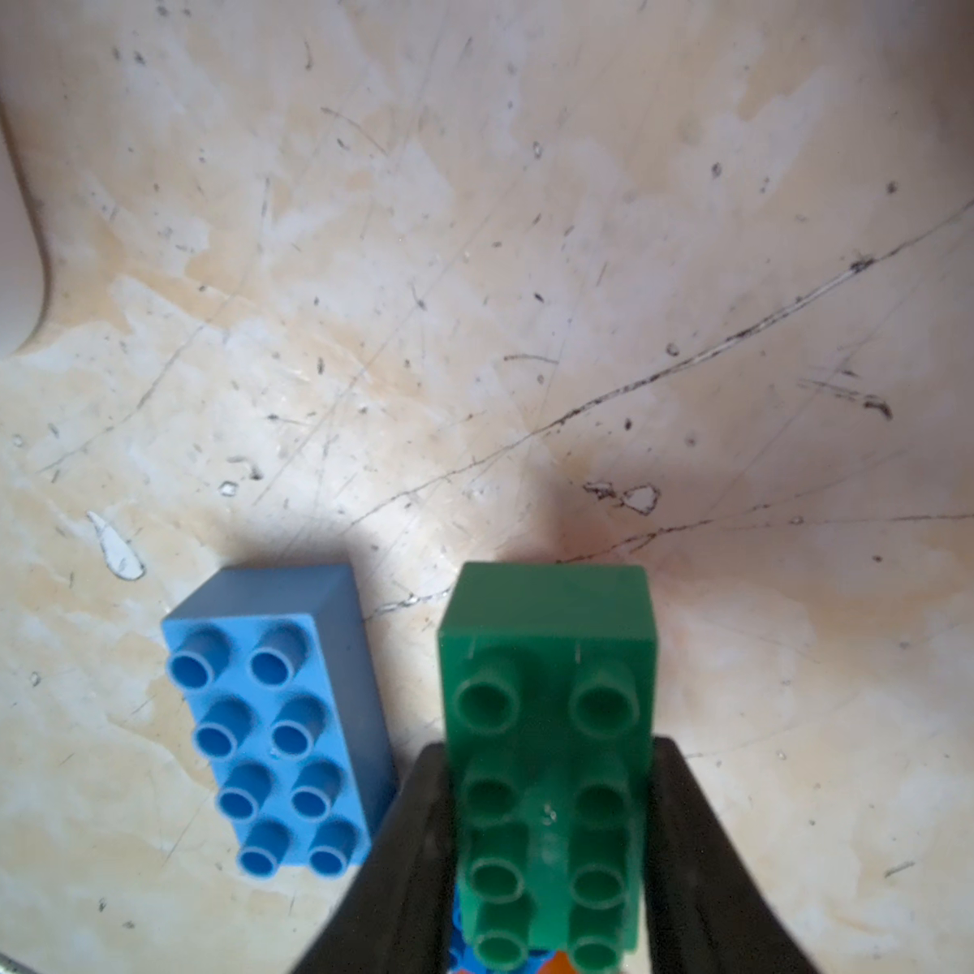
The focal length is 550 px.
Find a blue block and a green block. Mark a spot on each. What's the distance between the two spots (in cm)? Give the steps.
Blue block: pixel (270, 667), depth ≈ 10.8 cm
Green block: pixel (546, 631), depth ≈ 7.9 cm
Difference across the image ≈ 5.6 cm
Depth difference = 10.8 - 7.9 = 2.9 cm
Distance = √(difference across the image² + depth difference²) = √(5.6² + 2.9²) = 6.3 cm
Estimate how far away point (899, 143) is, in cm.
9.2
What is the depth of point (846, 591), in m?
0.12
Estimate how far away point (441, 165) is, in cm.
9.7
